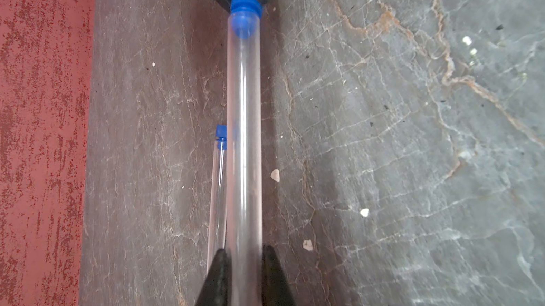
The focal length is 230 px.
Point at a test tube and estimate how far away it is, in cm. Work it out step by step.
Position in the image: (243, 67)
Edge pixels: (227, 159), (261, 159)
Size in the image = 261 − 227 = 34 px
Physical size ≈ 1.4 cm
Distance from the camera = focal length × physical size ÷ size in the image = 230 × 1.4 ÷ 34 = 9.5 cm
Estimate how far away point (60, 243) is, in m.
0.458
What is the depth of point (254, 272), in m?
0.087
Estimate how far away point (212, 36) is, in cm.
24.4
